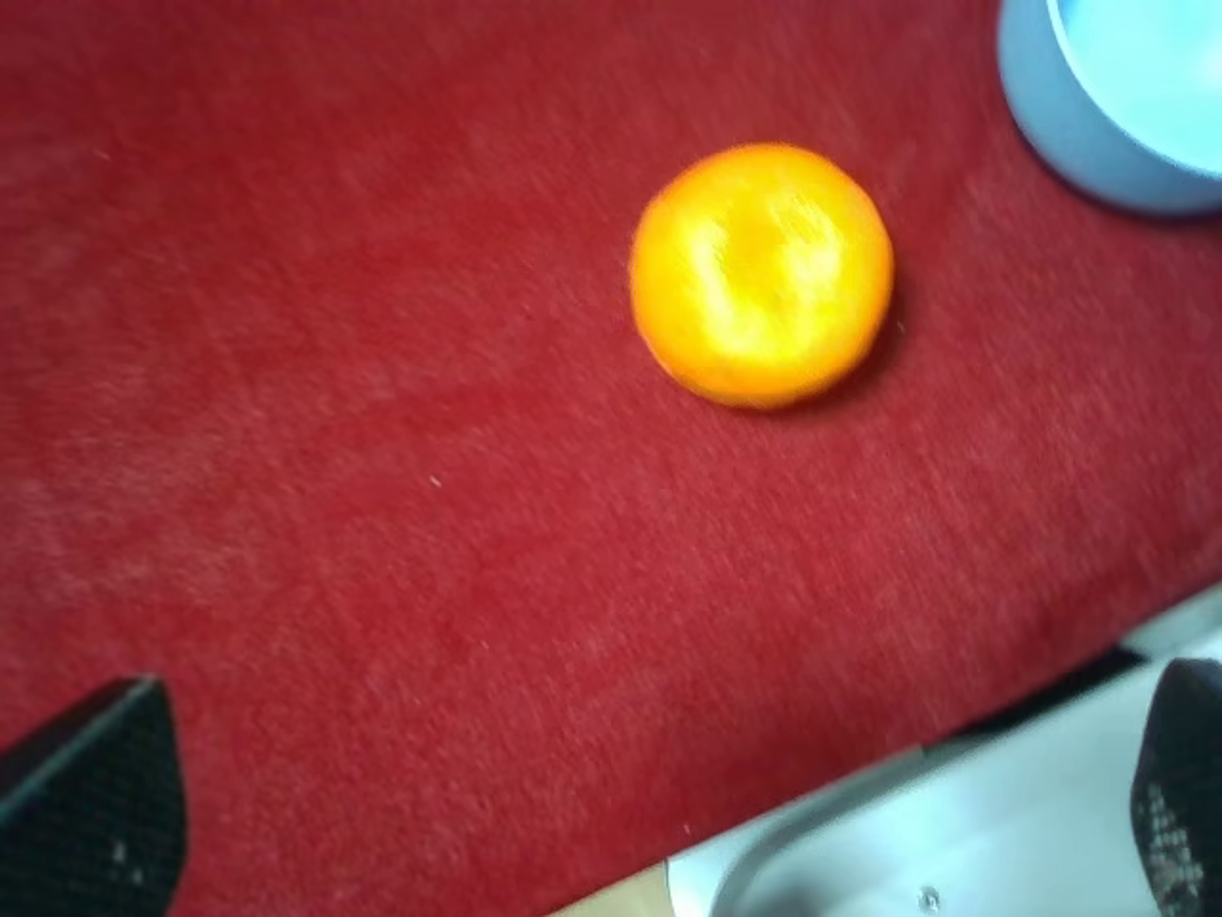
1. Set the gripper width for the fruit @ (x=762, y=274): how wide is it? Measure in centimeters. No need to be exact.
About 7 centimetres.
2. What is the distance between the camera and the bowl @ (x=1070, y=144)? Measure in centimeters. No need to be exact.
The bowl @ (x=1070, y=144) sits about 35 centimetres away.
